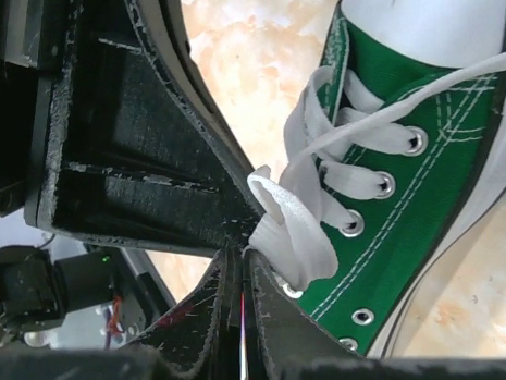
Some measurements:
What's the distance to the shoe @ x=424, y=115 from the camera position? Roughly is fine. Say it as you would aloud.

fourteen centimetres

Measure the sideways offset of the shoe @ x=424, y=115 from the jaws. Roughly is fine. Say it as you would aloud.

six centimetres to the right

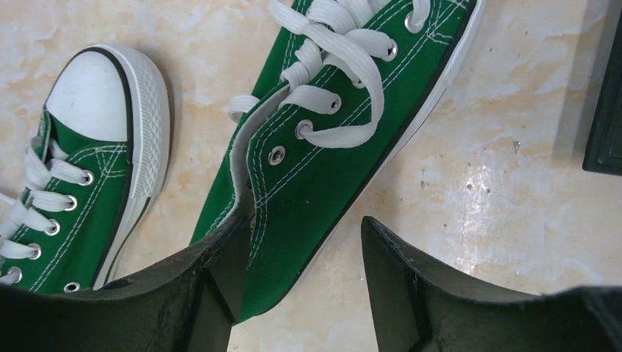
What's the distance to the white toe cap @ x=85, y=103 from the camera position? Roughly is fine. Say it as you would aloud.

nineteen centimetres

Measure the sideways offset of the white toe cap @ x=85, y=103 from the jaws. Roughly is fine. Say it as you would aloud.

thirteen centimetres to the left

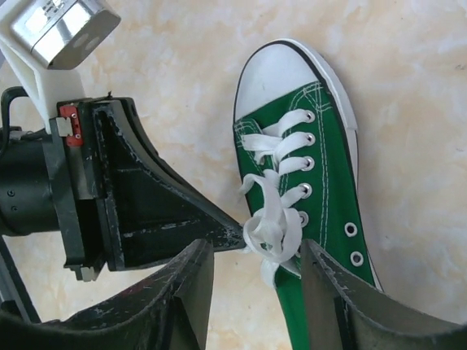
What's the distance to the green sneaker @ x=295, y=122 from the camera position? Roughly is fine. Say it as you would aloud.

twenty-two centimetres

